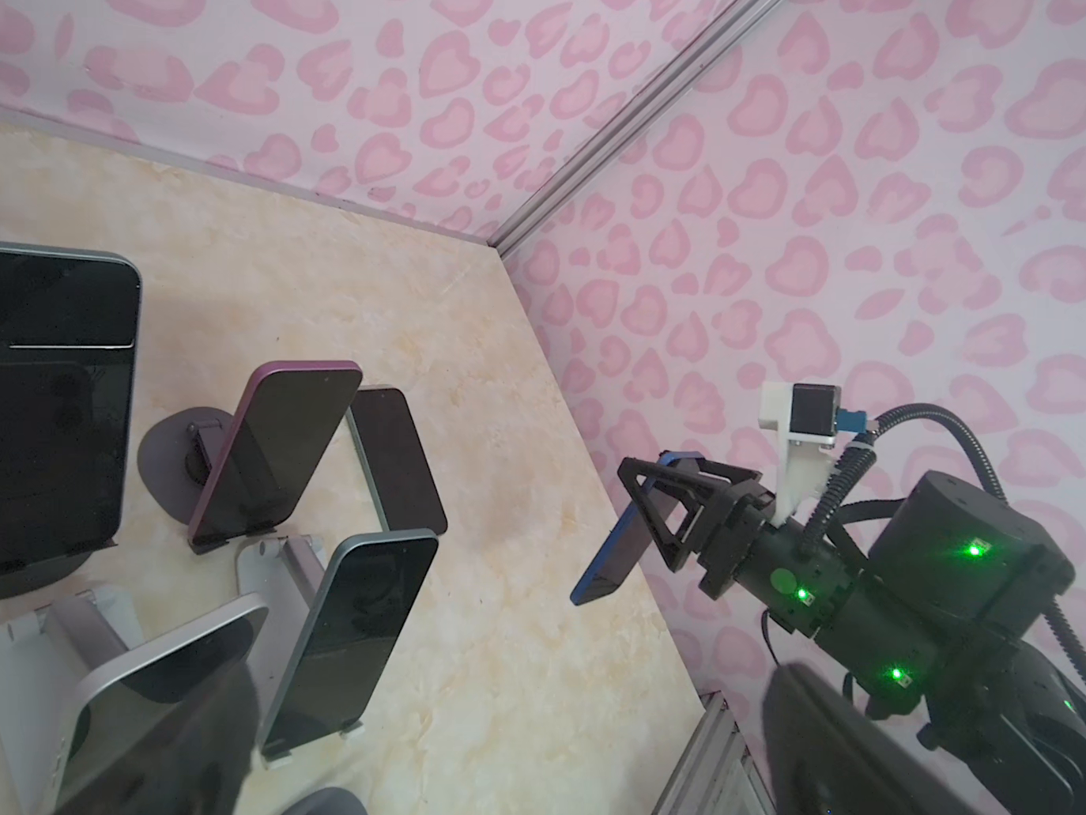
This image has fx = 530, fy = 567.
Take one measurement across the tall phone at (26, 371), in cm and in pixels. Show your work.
Real size ≈ 14.6 cm
Opposite edges: (26, 245), (26, 565)
Apparent size = 565 - 245 = 320 px
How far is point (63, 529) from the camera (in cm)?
26.2
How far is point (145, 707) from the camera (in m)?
0.207
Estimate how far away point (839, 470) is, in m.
0.339
